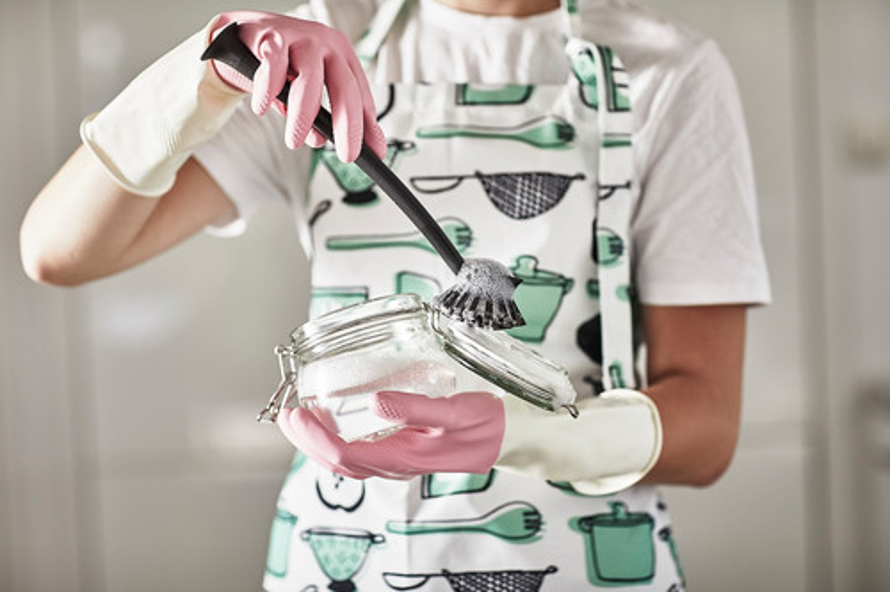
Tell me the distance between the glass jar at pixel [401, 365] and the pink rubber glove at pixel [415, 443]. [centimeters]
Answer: 6.3
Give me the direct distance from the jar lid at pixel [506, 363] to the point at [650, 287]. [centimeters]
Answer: 36.7
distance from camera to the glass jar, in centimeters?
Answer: 113.4
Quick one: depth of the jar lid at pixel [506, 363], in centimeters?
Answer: 110.8
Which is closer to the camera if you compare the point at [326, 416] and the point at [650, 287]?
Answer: point at [326, 416]
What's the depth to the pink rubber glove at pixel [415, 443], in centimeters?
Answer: 116.8
